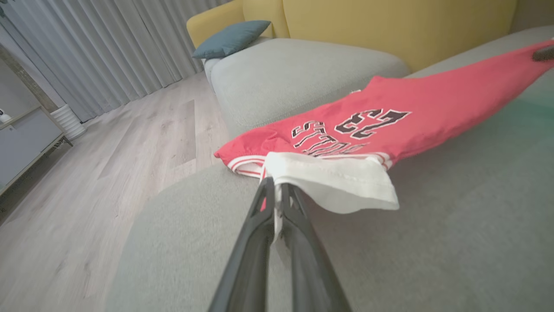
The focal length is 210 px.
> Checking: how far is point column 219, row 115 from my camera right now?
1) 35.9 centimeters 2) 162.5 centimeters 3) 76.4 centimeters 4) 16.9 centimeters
2)
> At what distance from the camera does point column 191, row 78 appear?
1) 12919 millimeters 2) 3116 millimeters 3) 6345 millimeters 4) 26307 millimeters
2)
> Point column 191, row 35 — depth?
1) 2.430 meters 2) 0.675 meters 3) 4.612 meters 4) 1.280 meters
1)
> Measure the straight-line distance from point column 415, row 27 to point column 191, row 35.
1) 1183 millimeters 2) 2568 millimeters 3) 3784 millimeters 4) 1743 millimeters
2)
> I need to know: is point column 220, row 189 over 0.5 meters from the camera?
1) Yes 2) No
2)
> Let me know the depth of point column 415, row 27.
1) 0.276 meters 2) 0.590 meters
2)
